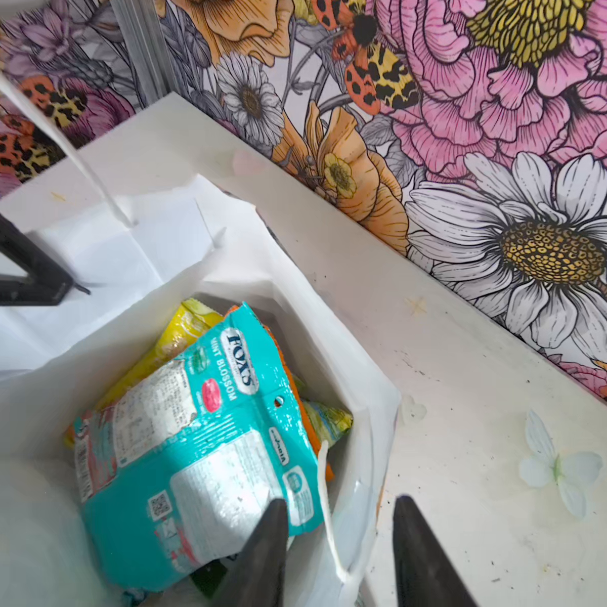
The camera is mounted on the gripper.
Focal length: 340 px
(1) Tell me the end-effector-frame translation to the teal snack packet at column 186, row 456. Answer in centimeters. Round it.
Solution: left by 9, then down by 7, then forward by 8
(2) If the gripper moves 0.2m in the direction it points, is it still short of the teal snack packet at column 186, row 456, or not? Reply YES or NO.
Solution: NO
